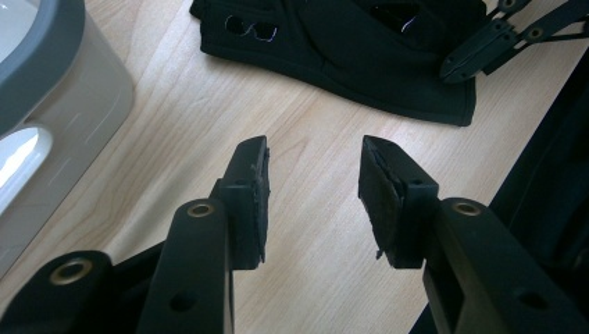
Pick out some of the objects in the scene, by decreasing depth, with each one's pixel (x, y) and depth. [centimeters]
1. black fabric: [543, 201]; 24.0 cm
2. black folded garment: [382, 54]; 18.7 cm
3. white plastic basket: [64, 92]; 11.1 cm

